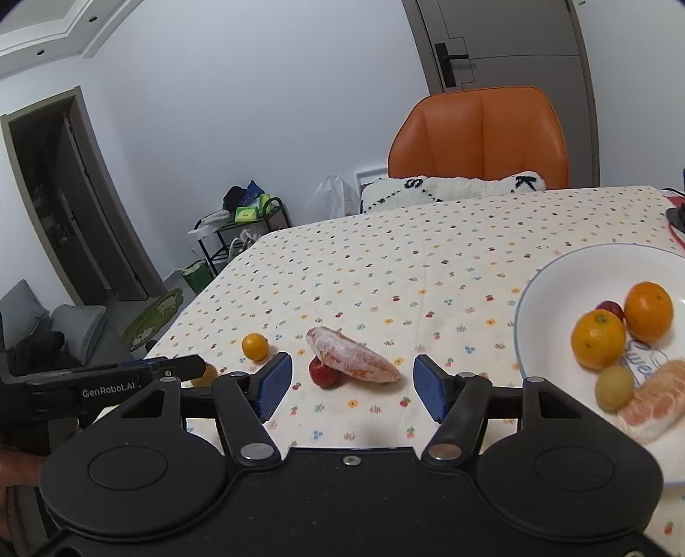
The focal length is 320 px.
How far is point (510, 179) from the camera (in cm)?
60.0
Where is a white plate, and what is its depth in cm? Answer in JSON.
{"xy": [586, 277], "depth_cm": 20.4}
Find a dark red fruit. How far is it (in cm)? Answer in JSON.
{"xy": [324, 375], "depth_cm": 22.7}
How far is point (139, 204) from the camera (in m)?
2.224
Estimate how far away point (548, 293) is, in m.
0.200
